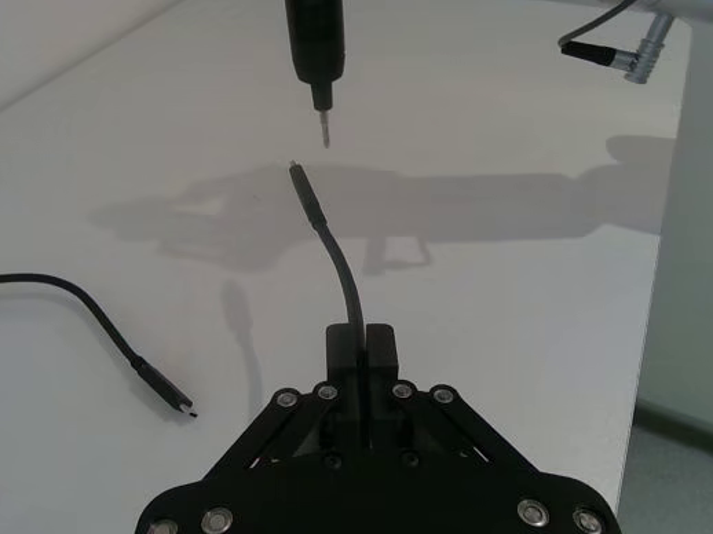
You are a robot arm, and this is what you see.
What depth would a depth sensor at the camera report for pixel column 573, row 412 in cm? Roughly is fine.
25 centimetres.

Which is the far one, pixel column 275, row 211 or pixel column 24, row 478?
Pixel column 275, row 211.

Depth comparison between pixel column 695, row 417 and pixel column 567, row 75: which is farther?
Pixel column 695, row 417.

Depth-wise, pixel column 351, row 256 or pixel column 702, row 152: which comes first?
Pixel column 351, row 256.

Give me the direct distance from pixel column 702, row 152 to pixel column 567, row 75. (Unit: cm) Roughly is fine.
39 centimetres.

